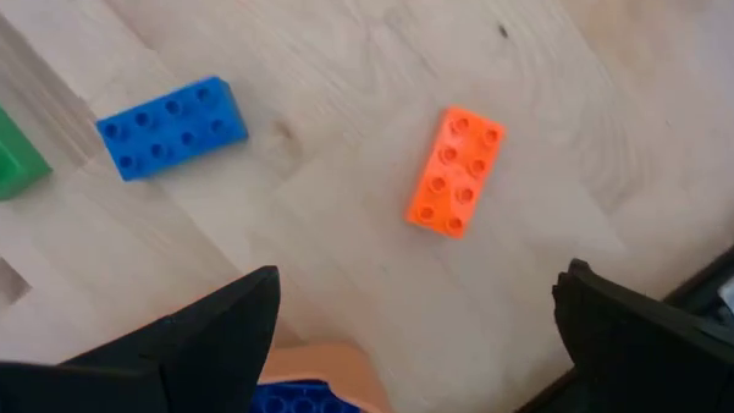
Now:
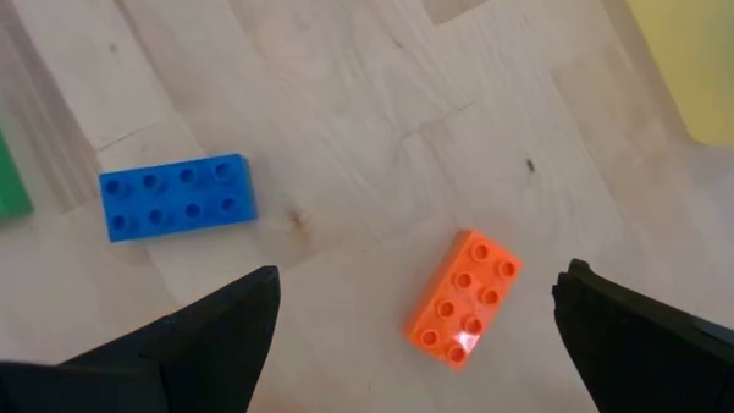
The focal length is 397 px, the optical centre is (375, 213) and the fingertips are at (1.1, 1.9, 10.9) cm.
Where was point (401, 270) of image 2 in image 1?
[392, 159]
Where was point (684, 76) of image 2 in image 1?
out of view
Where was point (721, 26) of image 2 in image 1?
out of view
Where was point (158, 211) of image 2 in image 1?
[157, 146]
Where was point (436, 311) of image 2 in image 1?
[429, 187]
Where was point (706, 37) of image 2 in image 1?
out of view
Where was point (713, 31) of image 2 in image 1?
out of view
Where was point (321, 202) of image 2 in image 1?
[304, 108]
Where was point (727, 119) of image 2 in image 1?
out of view
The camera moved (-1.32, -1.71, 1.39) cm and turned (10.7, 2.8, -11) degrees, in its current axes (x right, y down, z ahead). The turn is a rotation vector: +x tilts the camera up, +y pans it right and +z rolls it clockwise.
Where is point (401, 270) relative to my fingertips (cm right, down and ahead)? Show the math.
Same point in image 1: (392, 159)
Lens distortion: small
Corrected for the turn = (392, 159) rotated by (-10.7, -2.8, 11) degrees = (375, 235)
Disparity in y = 235 - 270 = -35 px
Pixels from centre = 235 - 213 = 22 px
Depth = (focal length · move down - pixels from centre · move ahead) / disparity = (397 · (-1.71) - 22 · 1.39) / (-35) = (-678.87 - 30.58) / (-35) = -709.45 / (-35) = 20.3 cm
Right of the camera = (x - centre x) · depth / focal length = (401 - 375) · 20.3 / 397 = 1.3 cm
Down from the camera = (y - centre y) · depth / focal length = (270 - 213) · 20.3 / 397 = 2.9 cm
From the fingertips = (right, down, depth) - fingertips = (1.3, 2.9, 20.3) - (1.1, 1.9, 10.9) = (0.2, 1.0, 9.4) cm
Would the fingertips close on that exact spot? no
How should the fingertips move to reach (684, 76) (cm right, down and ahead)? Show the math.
Same point in image 1: out of view, so can't triangulate
Depth by eye ≈ 20.3 cm
Right of the camera ≈ 16.0 cm
Down from the camera ≈ -7.1 cm
From the fingertips = (right, down, depth) - fingertips = (16.0, -7.1, 20.3) - (1.1, 1.9, 10.9) = (14.9, -9.0, 9.4) cm
Would the fingertips close on that exact spot? no
